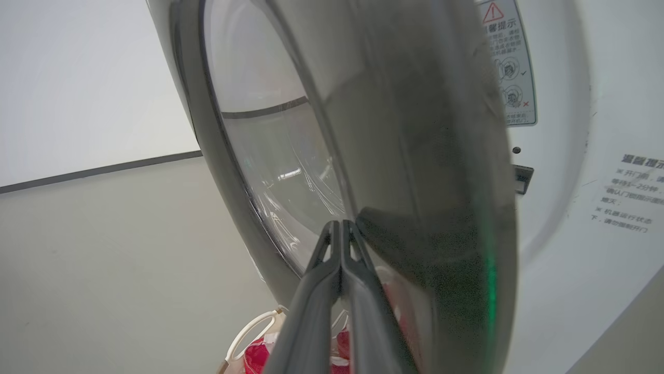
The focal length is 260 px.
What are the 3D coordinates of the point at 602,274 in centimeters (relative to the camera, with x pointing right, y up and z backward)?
(21.0, -5.3, -18.5)

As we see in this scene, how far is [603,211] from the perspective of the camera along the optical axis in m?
0.171

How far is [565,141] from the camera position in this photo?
0.169 m

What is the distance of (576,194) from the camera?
17.9 cm

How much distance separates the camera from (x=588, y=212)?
179mm

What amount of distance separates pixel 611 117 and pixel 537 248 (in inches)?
4.48

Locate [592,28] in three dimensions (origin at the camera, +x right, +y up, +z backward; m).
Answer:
(0.149, 0.100, -0.133)

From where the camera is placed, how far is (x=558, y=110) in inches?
6.46

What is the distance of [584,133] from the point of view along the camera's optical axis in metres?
0.160

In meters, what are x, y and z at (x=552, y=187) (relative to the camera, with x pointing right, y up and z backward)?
(0.169, 0.014, -0.188)

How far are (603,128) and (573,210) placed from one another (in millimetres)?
63

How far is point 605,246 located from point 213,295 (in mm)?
745

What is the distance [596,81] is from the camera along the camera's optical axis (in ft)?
0.469

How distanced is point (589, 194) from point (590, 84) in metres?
0.076

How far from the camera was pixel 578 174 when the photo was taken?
0.173 metres

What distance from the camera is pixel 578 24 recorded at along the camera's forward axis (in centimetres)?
13.7

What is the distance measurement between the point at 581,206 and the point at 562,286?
0.254 feet
